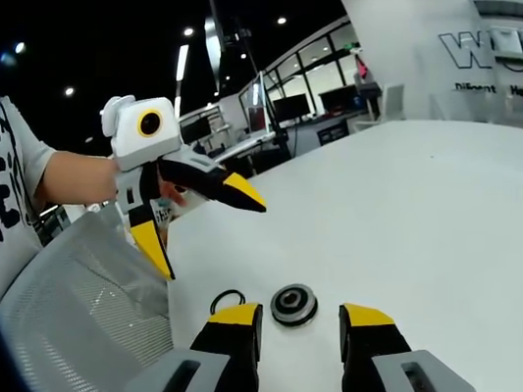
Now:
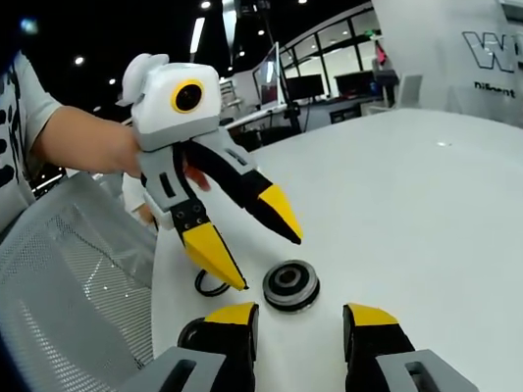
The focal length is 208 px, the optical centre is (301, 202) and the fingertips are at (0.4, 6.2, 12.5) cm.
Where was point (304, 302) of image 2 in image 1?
[305, 318]
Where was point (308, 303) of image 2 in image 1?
[309, 318]
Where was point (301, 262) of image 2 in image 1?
[301, 285]
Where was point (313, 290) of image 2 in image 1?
[312, 307]
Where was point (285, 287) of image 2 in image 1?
[288, 307]
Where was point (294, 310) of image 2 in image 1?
[297, 325]
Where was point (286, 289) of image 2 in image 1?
[289, 309]
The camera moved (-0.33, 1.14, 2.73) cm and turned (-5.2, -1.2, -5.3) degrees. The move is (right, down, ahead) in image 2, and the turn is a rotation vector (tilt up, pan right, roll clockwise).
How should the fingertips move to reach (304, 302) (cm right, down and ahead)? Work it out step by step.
In image 1: (305, 318)
Lens distortion: too large to triangulate
Depth ≈ 13.2 cm
Right of the camera ≈ 0.2 cm
Down from the camera ≈ 6.9 cm
From the fingertips = (right, down, depth) - fingertips = (0.2, 6.9, 13.2) - (0.4, 6.2, 12.5) = (-0.2, 0.7, 0.7) cm
Between the fingers? maybe
